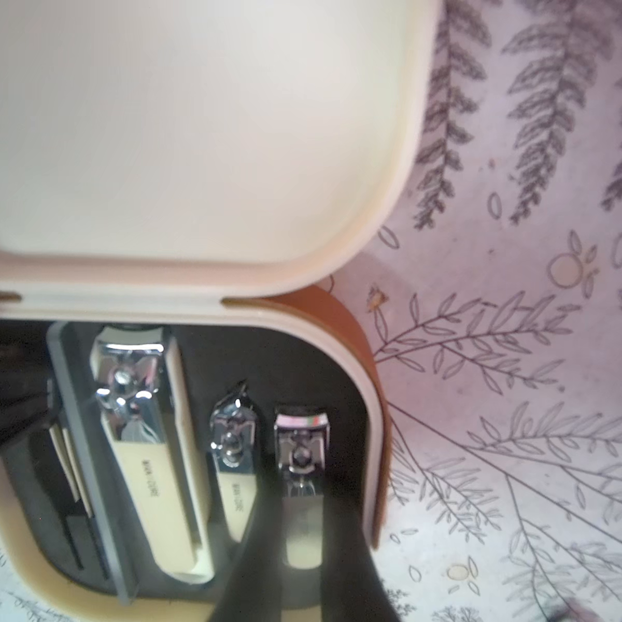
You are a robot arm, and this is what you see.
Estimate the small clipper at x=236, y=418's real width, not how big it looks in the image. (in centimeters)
About 1.1 centimetres.
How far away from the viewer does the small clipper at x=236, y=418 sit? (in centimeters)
About 8.8 centimetres.
